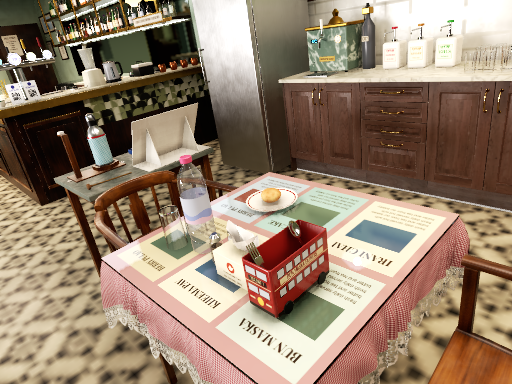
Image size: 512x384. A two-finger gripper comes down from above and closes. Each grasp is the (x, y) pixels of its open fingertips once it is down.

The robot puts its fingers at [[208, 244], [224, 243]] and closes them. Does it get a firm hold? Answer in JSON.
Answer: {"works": true}

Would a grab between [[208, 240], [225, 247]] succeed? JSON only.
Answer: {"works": true}

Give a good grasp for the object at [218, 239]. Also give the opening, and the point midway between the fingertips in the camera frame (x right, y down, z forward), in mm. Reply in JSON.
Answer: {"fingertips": [[208, 245], [224, 242]], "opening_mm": 46, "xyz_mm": [-109, 144, 1008]}

